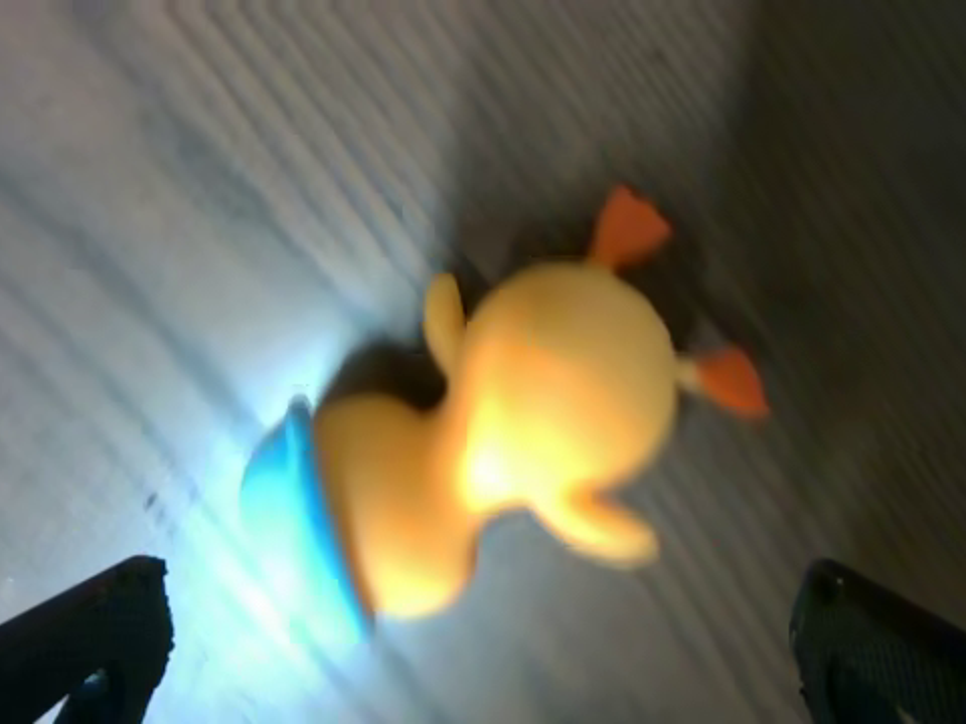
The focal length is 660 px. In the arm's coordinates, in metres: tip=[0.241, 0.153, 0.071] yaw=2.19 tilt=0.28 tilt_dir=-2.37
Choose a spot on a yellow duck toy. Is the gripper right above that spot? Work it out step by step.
Yellow duck toy: pixel (550, 423)
Spot straight below the gripper: (477, 478)
Error right in the image ~ 0.016 m
Error up in the image ~ 0.013 m
Image right, in the arm's axes = (cos(yaw), sin(yaw)) = (cos(2.19), sin(2.19)) = (-0.580, 0.814)
Image up, in the arm's axes = (-sin(yaw), cos(yaw)) = (-0.814, -0.580)
Move = error right * image right + error up * image up = 0.016 * (-0.580, 0.814) + 0.013 * (-0.814, -0.580) = (-0.020, 0.005) m
New position = tip + move = (0.241, 0.153) + (-0.020, 0.005) = (0.221, 0.158) m
Length of the move = sqrt((-0.020)**2 + 0.005**2) = 0.021 m
Lined up (within 0.02 m)? 0.021 >= 0.02, so no
